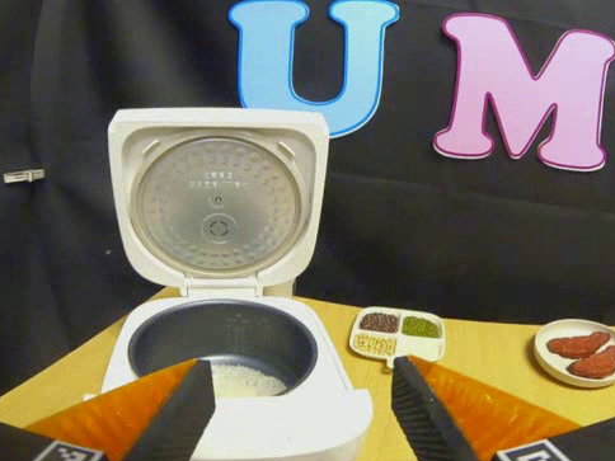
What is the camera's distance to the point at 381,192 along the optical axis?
765 millimetres

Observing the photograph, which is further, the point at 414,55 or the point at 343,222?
the point at 343,222

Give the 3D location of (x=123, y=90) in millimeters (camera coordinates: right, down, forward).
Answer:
(-408, -340, 780)

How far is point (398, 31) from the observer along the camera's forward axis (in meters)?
0.65

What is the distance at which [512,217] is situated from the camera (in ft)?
2.36

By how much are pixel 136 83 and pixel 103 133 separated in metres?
0.17

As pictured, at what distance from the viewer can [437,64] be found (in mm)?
653

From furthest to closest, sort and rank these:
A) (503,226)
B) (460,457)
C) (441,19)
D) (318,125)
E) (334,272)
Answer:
(334,272) → (503,226) → (441,19) → (318,125) → (460,457)

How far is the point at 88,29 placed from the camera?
74.0 cm

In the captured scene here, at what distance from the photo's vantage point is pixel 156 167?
415 millimetres

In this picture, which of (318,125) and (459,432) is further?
(318,125)

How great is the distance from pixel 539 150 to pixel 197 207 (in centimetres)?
61.5

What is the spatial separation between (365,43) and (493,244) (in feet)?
1.66

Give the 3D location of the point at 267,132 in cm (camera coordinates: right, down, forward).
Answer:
(-4.2, -11.6, 41.3)

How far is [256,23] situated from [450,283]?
71.5cm

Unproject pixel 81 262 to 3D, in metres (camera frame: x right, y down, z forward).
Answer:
(-0.576, 0.108, 0.930)

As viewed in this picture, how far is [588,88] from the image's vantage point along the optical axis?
0.59 metres

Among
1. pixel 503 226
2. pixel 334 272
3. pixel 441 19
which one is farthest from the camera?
pixel 334 272

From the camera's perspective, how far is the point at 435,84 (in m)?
0.67

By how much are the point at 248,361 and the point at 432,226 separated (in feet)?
1.49

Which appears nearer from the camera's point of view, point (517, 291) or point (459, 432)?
point (459, 432)

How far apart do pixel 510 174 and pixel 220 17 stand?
0.68m

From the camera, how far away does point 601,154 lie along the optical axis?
0.63m
